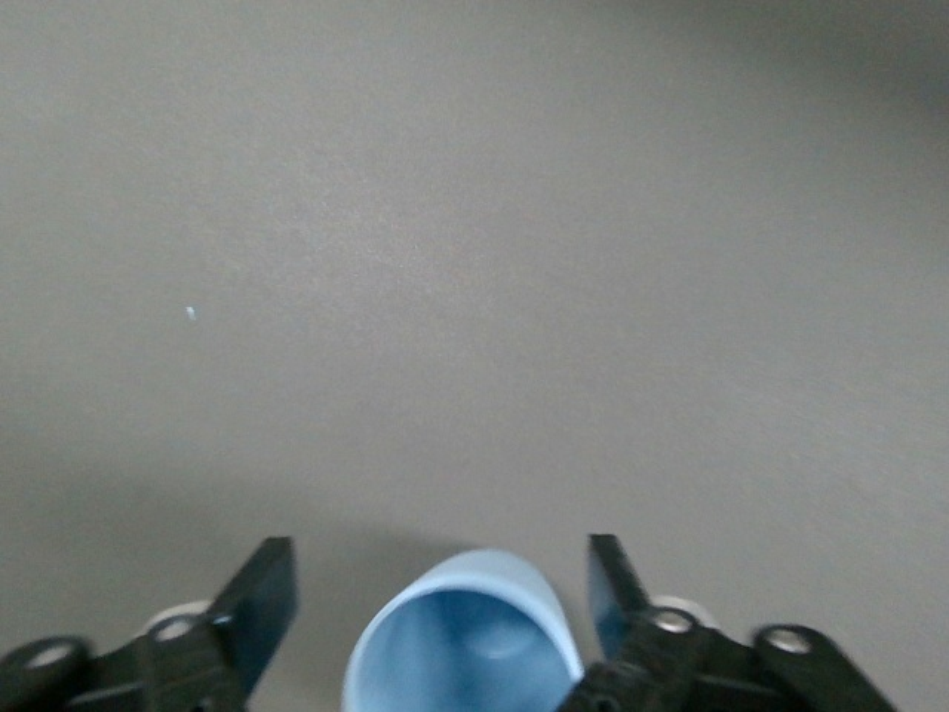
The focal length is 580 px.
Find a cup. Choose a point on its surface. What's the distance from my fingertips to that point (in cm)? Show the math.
Where the fingertips would meet: pixel (443, 579), depth: about 16.4 cm
Cup: pixel (463, 637), depth: about 28.6 cm
Ahead = object depth - fingertip depth = 28.6 - 16.4 = 12.2 cm
Right of the fingertips: about 0.2 cm
Down from the fingertips: about 7.5 cm
Total distance = sqrt(ahead^2 + right^2 + down^2) = sqrt(12.2^2 + 0.2^2 + 7.5^2) = 14.3 cm
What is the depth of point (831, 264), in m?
0.306
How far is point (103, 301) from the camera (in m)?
0.336
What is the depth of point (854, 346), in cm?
29.9
